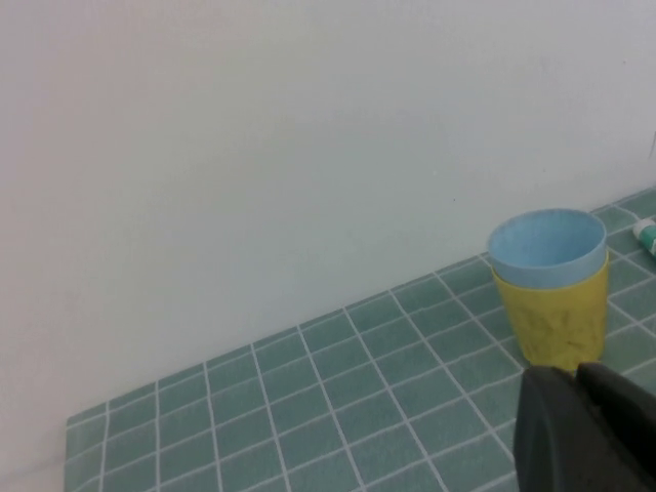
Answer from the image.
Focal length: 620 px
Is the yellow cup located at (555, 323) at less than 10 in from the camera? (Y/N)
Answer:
N
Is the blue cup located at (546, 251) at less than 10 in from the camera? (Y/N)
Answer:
N
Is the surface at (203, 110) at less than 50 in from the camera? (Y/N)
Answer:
Y
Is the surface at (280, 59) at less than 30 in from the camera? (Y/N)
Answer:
Y
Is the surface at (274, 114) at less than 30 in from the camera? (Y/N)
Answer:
Y
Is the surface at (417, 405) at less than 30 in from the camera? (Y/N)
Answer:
Y
